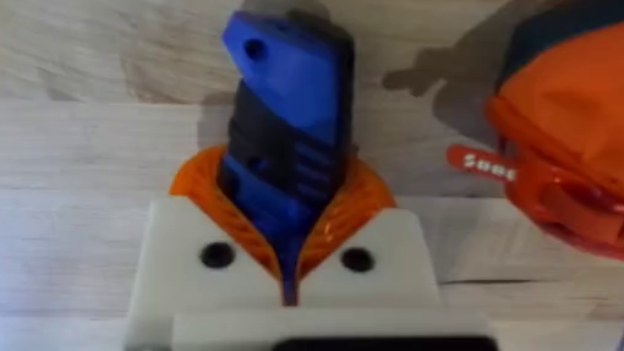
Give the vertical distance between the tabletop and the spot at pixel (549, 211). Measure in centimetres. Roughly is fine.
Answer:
7
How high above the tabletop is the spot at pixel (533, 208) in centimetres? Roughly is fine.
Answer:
6
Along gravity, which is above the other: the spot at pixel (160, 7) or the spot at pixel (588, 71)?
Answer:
spot at pixel (588, 71)
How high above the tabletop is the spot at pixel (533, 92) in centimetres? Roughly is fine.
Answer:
4
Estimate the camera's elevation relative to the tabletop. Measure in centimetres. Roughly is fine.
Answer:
16
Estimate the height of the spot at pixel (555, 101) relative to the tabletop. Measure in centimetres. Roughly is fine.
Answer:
4
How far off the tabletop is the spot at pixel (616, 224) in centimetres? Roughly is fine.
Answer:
8
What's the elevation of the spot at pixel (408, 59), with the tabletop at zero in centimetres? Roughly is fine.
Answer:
0
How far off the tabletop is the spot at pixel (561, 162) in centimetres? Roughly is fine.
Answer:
6
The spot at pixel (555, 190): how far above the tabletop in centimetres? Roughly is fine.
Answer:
7
